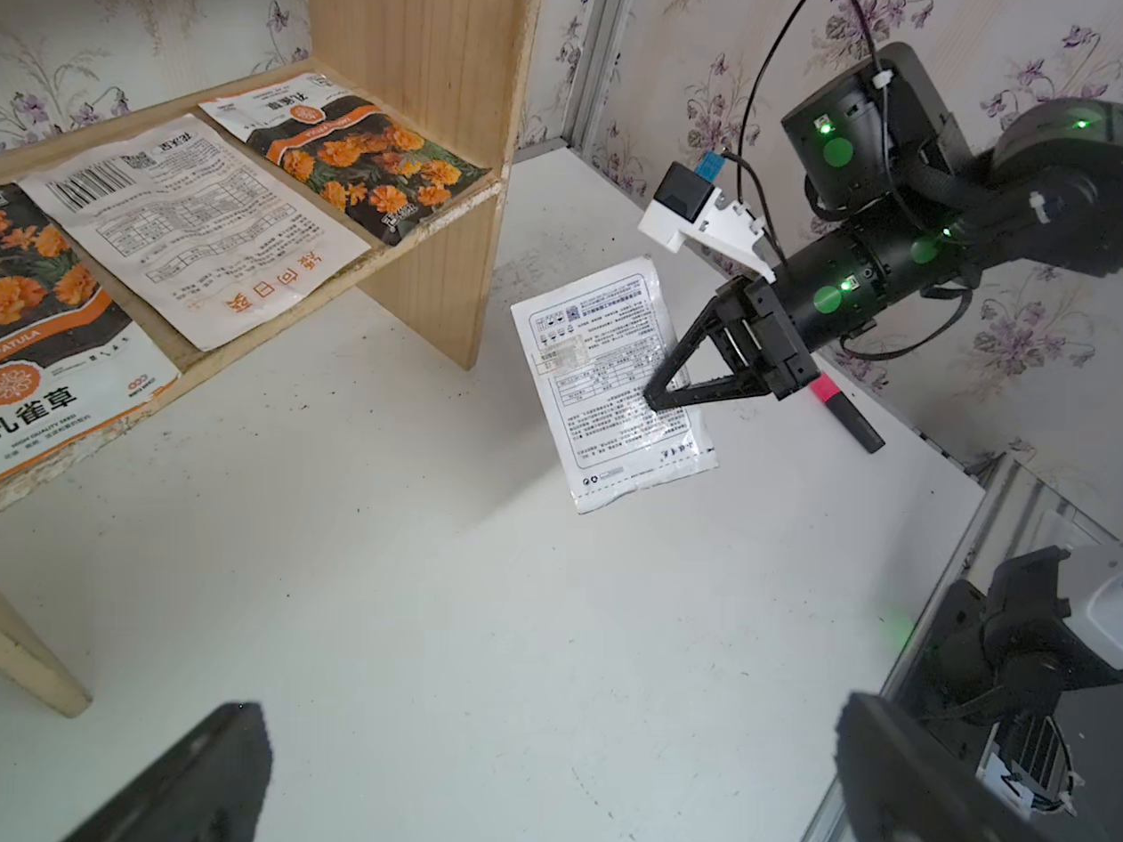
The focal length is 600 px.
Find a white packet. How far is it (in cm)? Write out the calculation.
Location: (598, 337)
Edges: (579, 280), (648, 486)
Apparent size = sqrt((648 - 579)**2 + (486 - 280)**2) = 217 px
Physical size ~ 14.1 cm
Distance from the camera = focal length * physical size / apparent size = 600 * 14.1 / 217 = 39.0 cm
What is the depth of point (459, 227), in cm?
50.6
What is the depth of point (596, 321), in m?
0.414
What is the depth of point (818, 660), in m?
0.518
